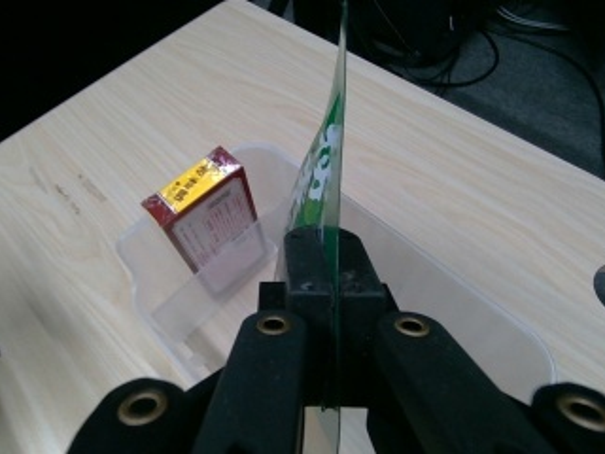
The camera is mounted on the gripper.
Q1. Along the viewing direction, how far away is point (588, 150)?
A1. 122.6 cm.

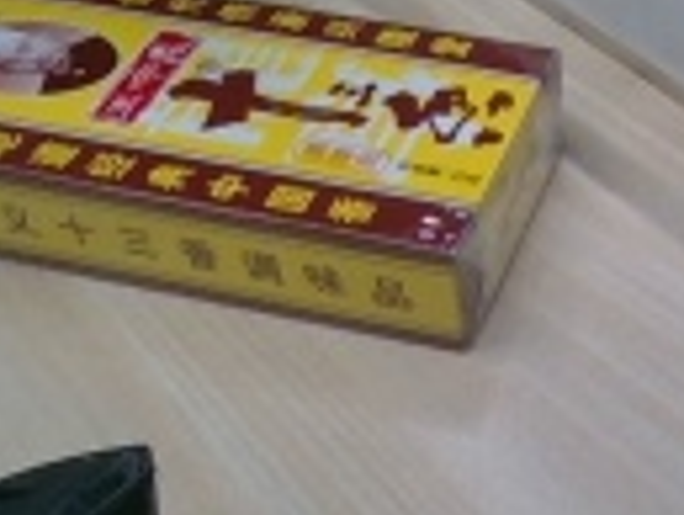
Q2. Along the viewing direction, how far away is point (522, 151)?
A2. 20.7 cm.

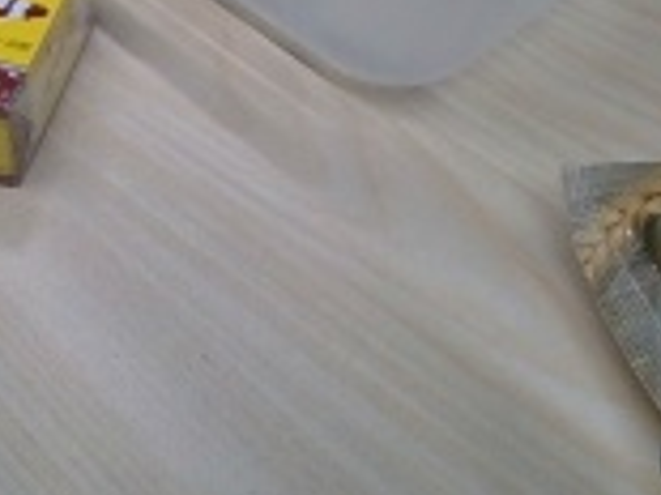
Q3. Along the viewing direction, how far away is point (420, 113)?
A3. 22.3 cm.

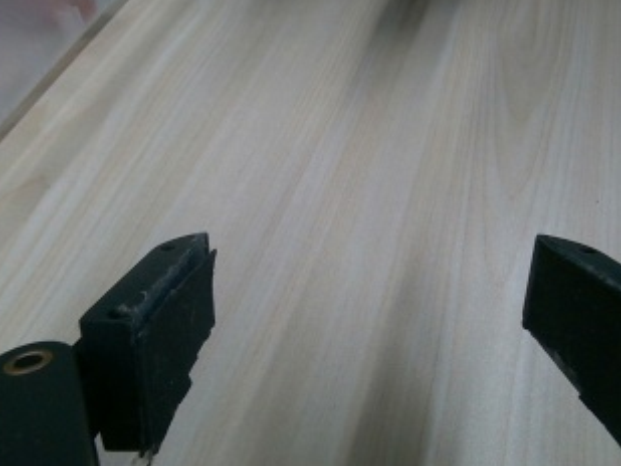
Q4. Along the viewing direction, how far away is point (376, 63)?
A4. 20.0 cm.

